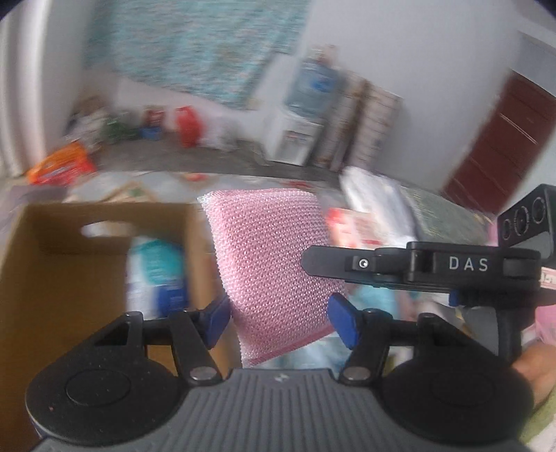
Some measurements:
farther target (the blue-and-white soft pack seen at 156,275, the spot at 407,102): spot at 407,102
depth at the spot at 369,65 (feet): 5.1
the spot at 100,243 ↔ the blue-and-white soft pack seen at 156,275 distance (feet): 0.4
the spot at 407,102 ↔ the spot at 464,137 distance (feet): 3.5
